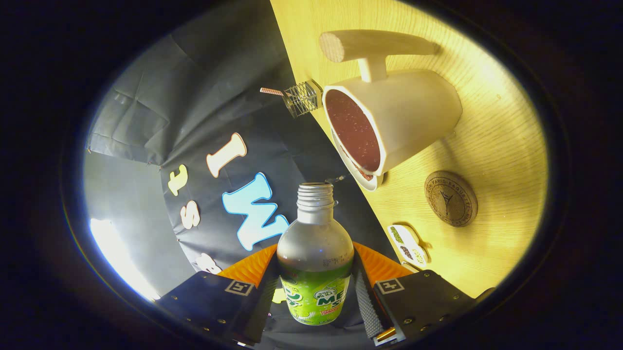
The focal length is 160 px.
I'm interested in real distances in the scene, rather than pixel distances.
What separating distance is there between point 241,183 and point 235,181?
0.041m

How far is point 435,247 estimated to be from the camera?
216mm

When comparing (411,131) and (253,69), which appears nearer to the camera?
(411,131)

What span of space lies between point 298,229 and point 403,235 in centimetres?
29.9

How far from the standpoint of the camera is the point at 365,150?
13.0cm

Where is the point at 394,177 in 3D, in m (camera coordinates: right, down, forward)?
(0.147, -0.008, 0.277)

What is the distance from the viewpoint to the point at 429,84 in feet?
0.224

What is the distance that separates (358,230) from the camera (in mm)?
585

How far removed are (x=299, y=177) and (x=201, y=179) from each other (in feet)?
2.037

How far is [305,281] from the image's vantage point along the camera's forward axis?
97 mm

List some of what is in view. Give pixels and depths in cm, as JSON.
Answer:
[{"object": "bottle", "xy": [315, 253], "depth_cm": 10.0}, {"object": "coaster", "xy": [450, 198], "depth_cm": 14.5}, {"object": "cup", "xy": [389, 121], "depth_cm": 7.0}]

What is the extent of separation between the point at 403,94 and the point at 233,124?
93.7cm

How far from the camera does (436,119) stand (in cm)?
7.5

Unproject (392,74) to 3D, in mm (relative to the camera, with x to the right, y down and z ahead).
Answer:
(49, -79, 70)

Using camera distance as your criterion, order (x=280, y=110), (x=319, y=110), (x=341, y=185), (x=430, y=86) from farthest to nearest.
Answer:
(x=280, y=110) > (x=341, y=185) > (x=319, y=110) > (x=430, y=86)

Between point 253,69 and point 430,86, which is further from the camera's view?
point 253,69

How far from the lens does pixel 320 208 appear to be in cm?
11.2

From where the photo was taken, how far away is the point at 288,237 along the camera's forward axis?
0.368 feet
